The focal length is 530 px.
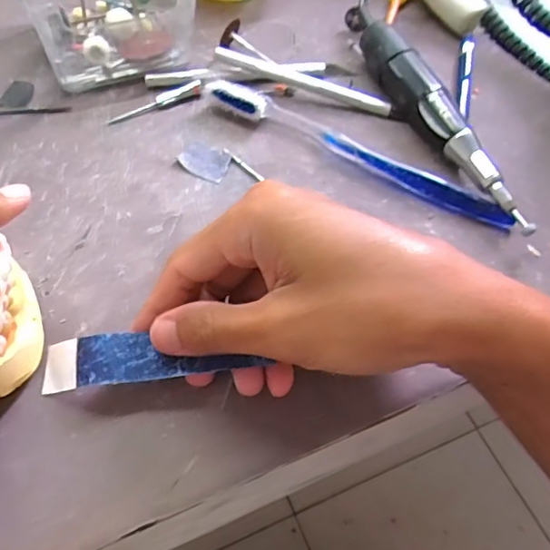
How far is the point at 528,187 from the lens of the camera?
0.311 metres

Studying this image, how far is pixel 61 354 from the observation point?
0.222 m

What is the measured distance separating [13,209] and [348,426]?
0.158m

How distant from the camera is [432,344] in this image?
17.2 centimetres

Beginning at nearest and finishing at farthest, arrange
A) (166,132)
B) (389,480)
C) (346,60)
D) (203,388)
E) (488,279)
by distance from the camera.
(488,279) → (203,388) → (166,132) → (346,60) → (389,480)

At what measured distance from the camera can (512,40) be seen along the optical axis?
1.248ft

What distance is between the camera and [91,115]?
31.4 cm

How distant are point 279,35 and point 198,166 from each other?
0.138 meters

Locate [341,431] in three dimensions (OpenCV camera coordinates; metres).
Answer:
(0.028, 0.066, 0.224)

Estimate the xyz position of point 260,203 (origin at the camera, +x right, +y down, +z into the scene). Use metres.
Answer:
(-0.005, -0.026, 0.191)

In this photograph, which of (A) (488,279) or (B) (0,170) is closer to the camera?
(A) (488,279)

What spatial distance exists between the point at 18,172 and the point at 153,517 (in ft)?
0.631

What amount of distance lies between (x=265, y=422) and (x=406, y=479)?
2.741ft

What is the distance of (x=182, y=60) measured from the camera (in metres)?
0.348

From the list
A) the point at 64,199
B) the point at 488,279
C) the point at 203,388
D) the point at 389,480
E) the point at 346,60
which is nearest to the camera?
the point at 488,279

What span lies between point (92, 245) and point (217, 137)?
0.101 metres

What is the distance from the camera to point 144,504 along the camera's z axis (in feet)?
0.656

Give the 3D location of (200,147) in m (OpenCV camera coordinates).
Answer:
(-0.043, -0.074, 0.306)

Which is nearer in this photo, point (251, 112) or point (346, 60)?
point (251, 112)

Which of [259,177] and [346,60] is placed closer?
[259,177]

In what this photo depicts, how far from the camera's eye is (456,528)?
93.1 cm

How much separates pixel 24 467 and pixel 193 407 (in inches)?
2.65

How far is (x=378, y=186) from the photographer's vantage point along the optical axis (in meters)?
0.301
